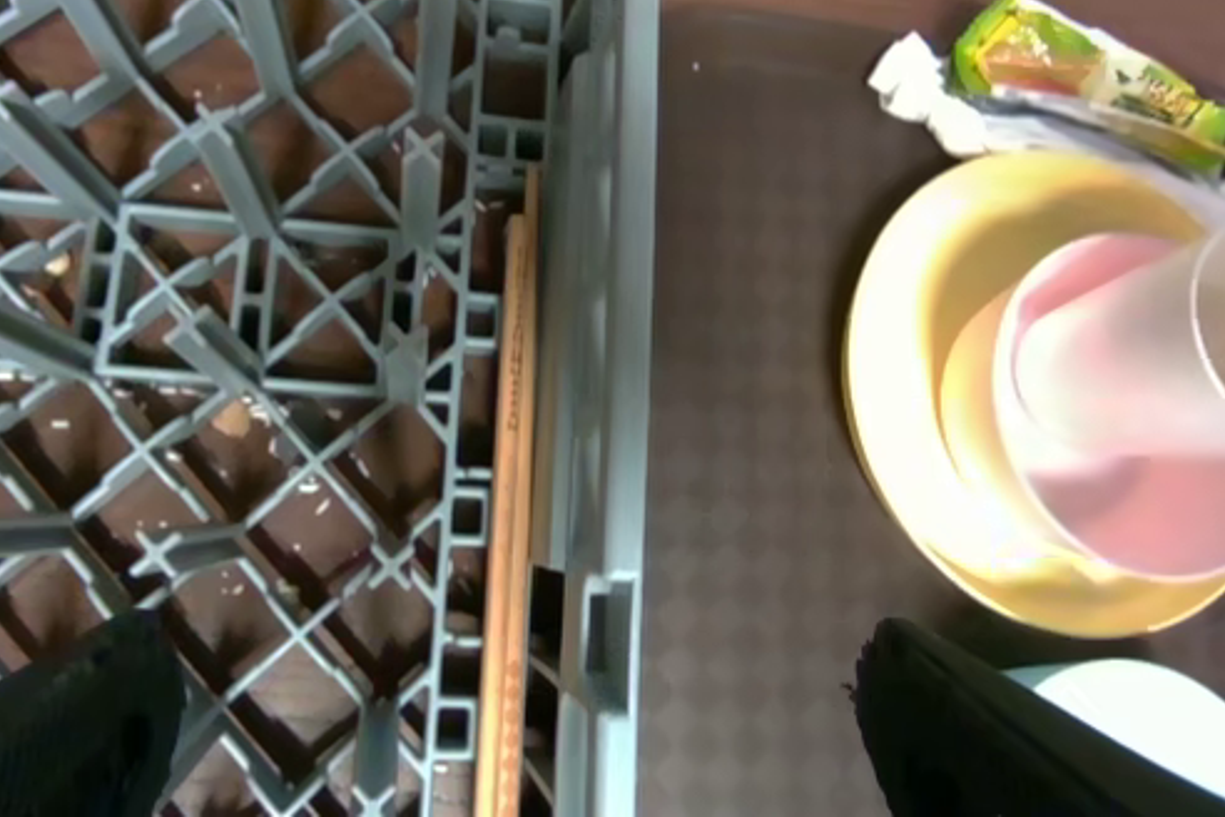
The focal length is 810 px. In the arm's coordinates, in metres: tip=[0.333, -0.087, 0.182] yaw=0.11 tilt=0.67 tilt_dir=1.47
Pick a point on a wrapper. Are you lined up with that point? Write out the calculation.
Wrapper: pixel (1074, 70)
Where the gripper would land if lowered vertically: (425, 577)
Error right in the picture ≈ 0.249 m
Error up in the picture ≈ 0.198 m
Picture right, in the arm's axes = (cos(yaw), sin(yaw)) = (cos(0.11), sin(0.11)) = (0.994, 0.110)
Picture up, in the arm's axes = (-sin(yaw), cos(yaw)) = (-0.110, 0.994)
Move = error right × picture right + error up × picture up = 0.249 × (0.994, 0.110) + 0.198 × (-0.110, 0.994) = (0.226, 0.224) m
Target = tip + move = (0.333, -0.087) + (0.226, 0.224) = (0.559, 0.137) m
Length of the move = √(0.226² + 0.224²) = 0.318 m
Lined up (within 0.02 m)? 0.318 ≥ 0.02, so no
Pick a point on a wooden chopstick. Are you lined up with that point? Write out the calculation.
Wooden chopstick: pixel (511, 491)
Where the gripper would land if lowered vertically: (425, 577)
Error right in the picture ≈ 0.025 m
Error up in the picture ≈ 0.028 m
Picture right, in the arm's axes = (cos(yaw), sin(yaw)) = (cos(0.11), sin(0.11)) = (0.994, 0.110)
Picture up, in the arm's axes = (-sin(yaw), cos(yaw)) = (-0.110, 0.994)
Move = error right × picture right + error up × picture up = 0.025 × (0.994, 0.110) + 0.028 × (-0.110, 0.994) = (0.022, 0.031) m
Target = tip + move = (0.333, -0.087) + (0.022, 0.031) = (0.355, -0.056) m
Length of the move = √(0.022² + 0.031²) = 0.038 m
Lined up (within 0.02 m)? 0.038 ≥ 0.02, so no
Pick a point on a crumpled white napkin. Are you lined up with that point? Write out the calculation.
Crumpled white napkin: pixel (912, 73)
Where the gripper would land if lowered vertically: (425, 577)
Error right in the picture ≈ 0.186 m
Error up in the picture ≈ 0.196 m
Picture right, in the arm's axes = (cos(yaw), sin(yaw)) = (cos(0.11), sin(0.11)) = (0.994, 0.110)
Picture up, in the arm's axes = (-sin(yaw), cos(yaw)) = (-0.110, 0.994)
Move = error right × picture right + error up × picture up = 0.186 × (0.994, 0.110) + 0.196 × (-0.110, 0.994) = (0.163, 0.215) m
Target = tip + move = (0.333, -0.087) + (0.163, 0.215) = (0.496, 0.128) m
Length of the move = √(0.163² + 0.215²) = 0.270 m
Lined up (within 0.02 m)? 0.270 ≥ 0.02, so no
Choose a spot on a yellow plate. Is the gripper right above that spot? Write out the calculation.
Yellow plate: pixel (912, 392)
Where the gripper would land if lowered vertically: (425, 577)
Error right in the picture ≈ 0.179 m
Error up in the picture ≈ 0.068 m
Picture right, in the arm's axes = (cos(yaw), sin(yaw)) = (cos(0.11), sin(0.11)) = (0.994, 0.110)
Picture up, in the arm's axes = (-sin(yaw), cos(yaw)) = (-0.110, 0.994)
Move = error right × picture right + error up × picture up = 0.179 × (0.994, 0.110) + 0.068 × (-0.110, 0.994) = (0.170, 0.087) m
Target = tip + move = (0.333, -0.087) + (0.170, 0.087) = (0.503, 0.000) m
Length of the move = √(0.170² + 0.087²) = 0.191 m
Lined up (within 0.02 m)? 0.191 ≥ 0.02, so no
